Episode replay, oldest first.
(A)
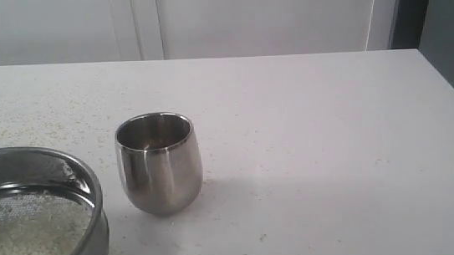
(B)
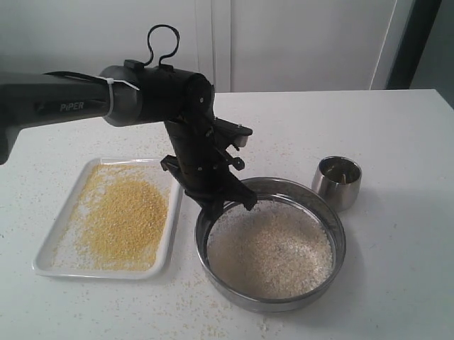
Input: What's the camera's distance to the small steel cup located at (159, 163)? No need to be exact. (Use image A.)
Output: 351mm.
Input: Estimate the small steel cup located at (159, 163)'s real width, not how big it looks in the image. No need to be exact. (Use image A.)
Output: 73mm.
